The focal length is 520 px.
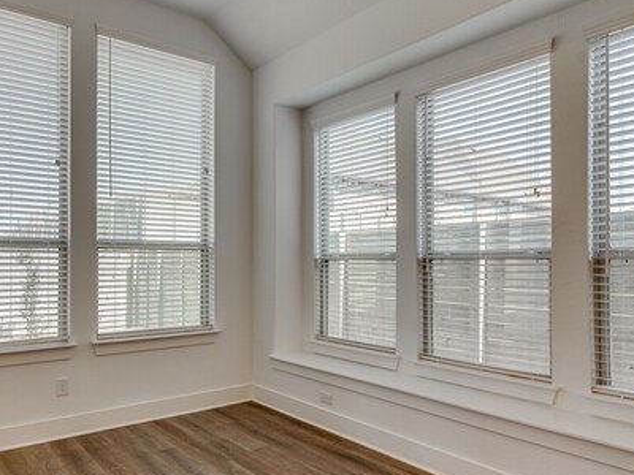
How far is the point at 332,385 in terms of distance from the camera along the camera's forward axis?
3.92 m

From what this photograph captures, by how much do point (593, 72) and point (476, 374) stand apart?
1787 millimetres

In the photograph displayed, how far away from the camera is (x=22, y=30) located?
11.4ft

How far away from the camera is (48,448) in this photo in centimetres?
327

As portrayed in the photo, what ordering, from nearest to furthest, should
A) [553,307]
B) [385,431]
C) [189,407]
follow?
[553,307] < [385,431] < [189,407]

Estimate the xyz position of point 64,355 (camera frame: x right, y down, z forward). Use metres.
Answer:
(-1.85, 0.86, 3.53)

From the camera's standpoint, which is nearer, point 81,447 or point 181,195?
point 81,447

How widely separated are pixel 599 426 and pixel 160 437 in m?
2.72

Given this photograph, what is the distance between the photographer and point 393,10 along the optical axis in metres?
3.51

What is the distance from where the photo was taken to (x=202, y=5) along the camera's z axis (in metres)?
4.24

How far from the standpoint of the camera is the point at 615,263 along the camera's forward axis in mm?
2799

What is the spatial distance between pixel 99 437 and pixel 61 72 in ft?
8.79

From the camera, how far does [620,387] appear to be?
9.01 ft

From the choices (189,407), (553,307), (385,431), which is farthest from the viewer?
(189,407)

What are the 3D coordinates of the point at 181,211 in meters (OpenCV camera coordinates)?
(-1.15, -0.22, 4.26)

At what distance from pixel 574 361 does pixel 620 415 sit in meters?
0.31

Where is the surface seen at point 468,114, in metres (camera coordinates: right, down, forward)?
(0.93, -0.77, 3.45)

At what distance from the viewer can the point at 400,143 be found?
3.80 m

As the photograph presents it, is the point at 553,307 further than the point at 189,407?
No

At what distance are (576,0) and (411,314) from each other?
2.02 meters

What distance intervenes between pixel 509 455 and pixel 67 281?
10.0 feet

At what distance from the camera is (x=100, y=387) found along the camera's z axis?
3.72 meters
